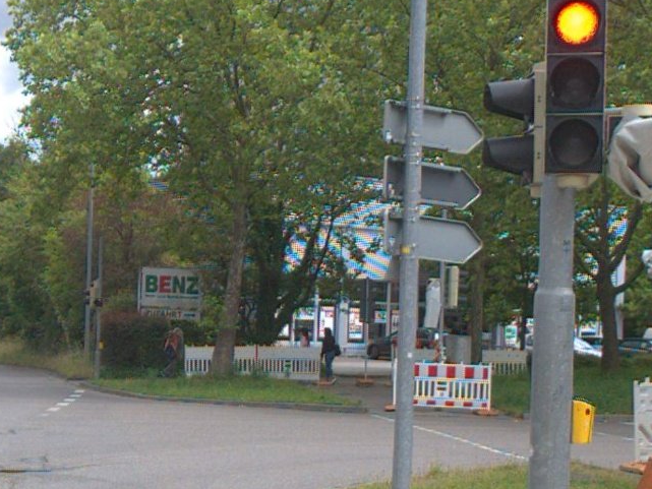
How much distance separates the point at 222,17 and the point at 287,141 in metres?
4.29

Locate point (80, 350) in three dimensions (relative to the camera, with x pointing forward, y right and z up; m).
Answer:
(59.75, -8.95, -3.67)

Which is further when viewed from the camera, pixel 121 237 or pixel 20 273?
pixel 20 273

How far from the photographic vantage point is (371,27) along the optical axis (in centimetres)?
4283

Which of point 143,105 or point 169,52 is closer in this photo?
point 143,105

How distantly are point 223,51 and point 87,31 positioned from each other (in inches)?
179

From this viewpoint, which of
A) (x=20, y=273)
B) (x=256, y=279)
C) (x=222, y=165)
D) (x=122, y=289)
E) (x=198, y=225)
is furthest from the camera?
(x=20, y=273)

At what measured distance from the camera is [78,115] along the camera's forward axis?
42.1 meters

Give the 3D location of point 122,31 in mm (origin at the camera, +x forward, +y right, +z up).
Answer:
(45991, -5685, 5703)

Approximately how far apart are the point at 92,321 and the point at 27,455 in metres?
38.4

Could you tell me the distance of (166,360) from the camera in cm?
5342

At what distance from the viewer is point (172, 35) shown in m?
41.9

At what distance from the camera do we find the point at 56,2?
43.7 metres

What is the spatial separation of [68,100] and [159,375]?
802 centimetres

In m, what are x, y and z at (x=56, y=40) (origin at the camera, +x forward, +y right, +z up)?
(42.27, -6.93, 5.05)

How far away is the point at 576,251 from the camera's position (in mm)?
56422

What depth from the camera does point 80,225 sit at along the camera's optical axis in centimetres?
6029

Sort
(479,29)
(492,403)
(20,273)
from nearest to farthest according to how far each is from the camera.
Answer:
(492,403), (479,29), (20,273)

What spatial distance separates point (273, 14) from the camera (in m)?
48.1

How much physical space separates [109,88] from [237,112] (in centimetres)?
912

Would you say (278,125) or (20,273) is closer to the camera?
(278,125)

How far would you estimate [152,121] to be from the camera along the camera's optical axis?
1657 inches

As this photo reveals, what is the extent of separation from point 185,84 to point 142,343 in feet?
30.3
